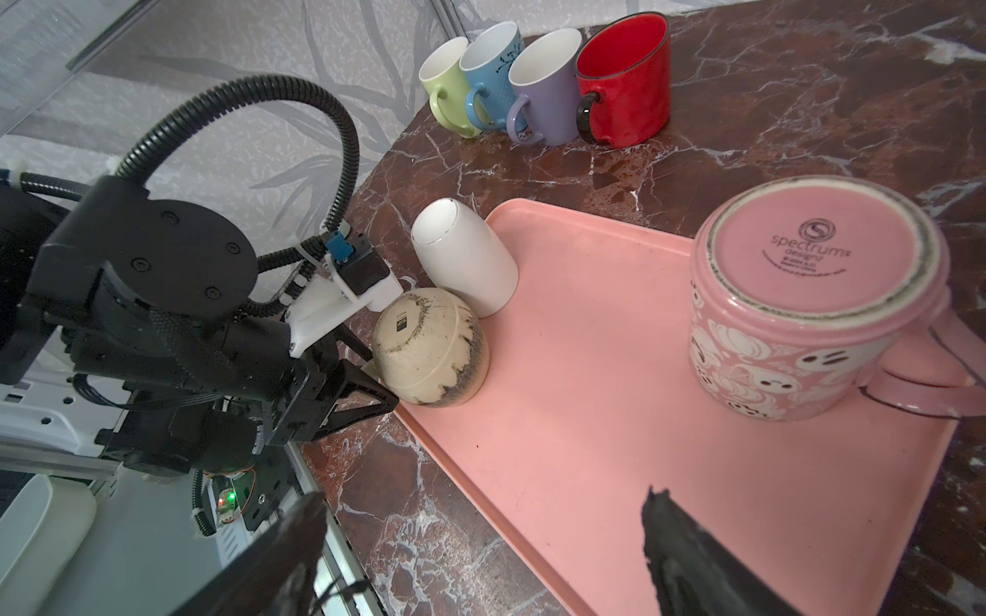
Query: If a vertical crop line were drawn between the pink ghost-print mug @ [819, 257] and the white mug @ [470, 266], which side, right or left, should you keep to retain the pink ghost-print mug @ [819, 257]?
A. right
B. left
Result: A
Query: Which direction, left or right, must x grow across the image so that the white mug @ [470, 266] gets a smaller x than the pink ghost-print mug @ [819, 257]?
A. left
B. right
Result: B
